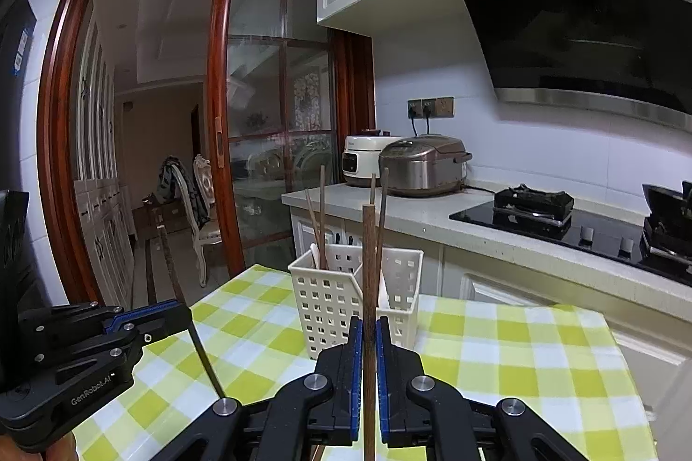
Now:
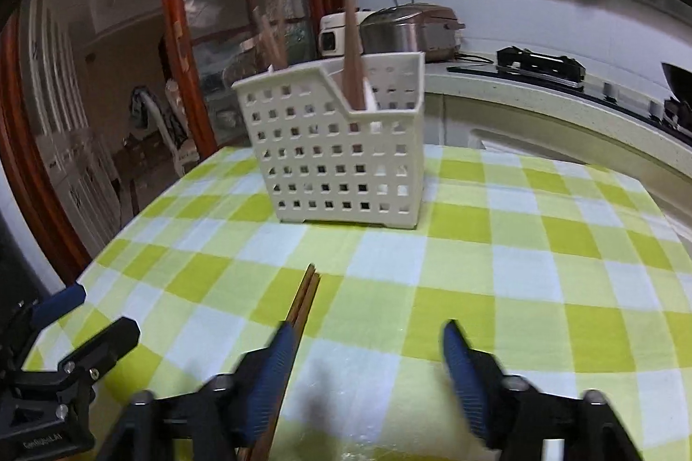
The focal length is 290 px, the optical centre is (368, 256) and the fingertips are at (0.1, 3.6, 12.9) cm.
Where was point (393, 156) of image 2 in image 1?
[394, 335]
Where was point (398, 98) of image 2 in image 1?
[402, 283]
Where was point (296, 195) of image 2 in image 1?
[324, 345]
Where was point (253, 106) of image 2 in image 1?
[302, 285]
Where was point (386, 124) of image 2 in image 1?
[391, 317]
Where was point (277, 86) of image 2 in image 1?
[321, 278]
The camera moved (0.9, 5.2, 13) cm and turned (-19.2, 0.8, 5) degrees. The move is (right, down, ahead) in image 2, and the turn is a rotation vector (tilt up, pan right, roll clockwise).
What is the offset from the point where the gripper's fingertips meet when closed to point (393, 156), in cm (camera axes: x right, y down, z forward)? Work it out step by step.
Same point in image 1: (394, 335)
Lens distortion: too large to triangulate
Depth ≈ 21.0 cm
Right of the camera ≈ 1.9 cm
Down from the camera ≈ -7.6 cm
From the fingertips = (right, down, depth) - fingertips = (1.9, -7.6, 21.0) - (0.1, 3.6, 12.9) = (1.8, -11.2, 8.1) cm
Between the fingers? no
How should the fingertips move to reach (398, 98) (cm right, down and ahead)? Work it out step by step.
Same point in image 1: (402, 283)
Lens distortion: too large to triangulate
Depth ≈ 24.3 cm
Right of the camera ≈ 2.8 cm
Down from the camera ≈ -14.9 cm
From the fingertips = (right, down, depth) - fingertips = (2.8, -14.9, 24.3) - (0.1, 3.6, 12.9) = (2.7, -18.5, 11.4) cm
Between the fingers? no
